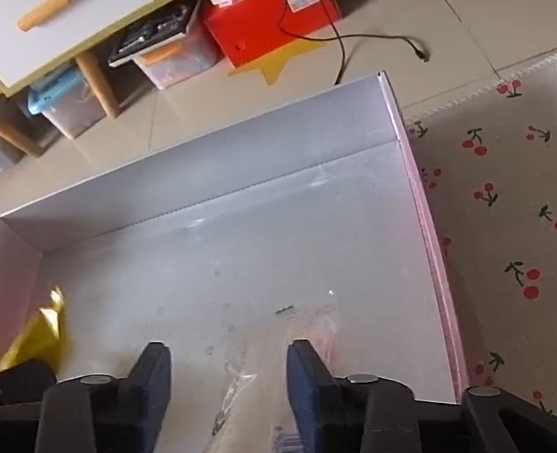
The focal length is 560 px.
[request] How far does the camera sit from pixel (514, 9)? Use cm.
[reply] 78.6 centimetres
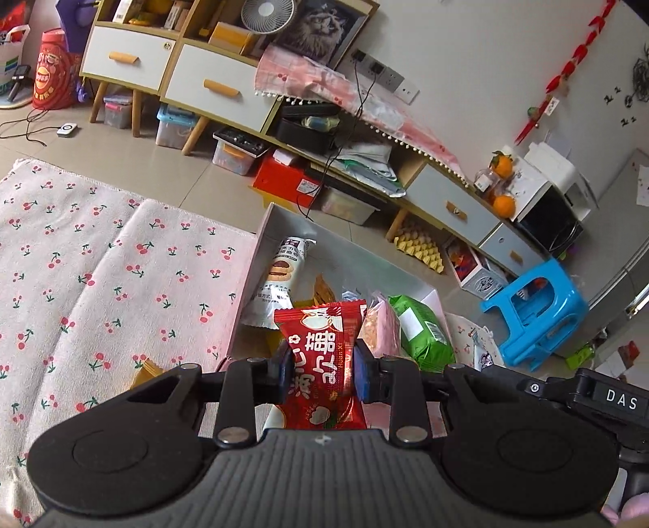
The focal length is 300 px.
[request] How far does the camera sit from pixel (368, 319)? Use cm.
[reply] 29.2 centimetres
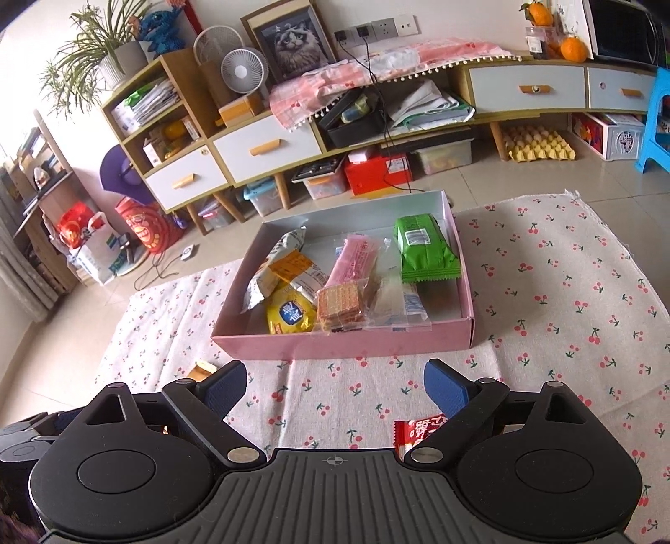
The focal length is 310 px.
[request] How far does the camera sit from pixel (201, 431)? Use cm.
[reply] 6.4 centimetres
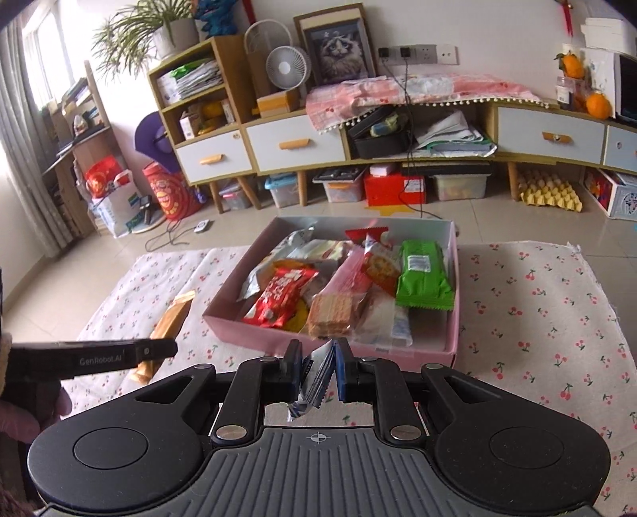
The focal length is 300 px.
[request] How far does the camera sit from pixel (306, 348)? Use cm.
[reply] 26.3 centimetres
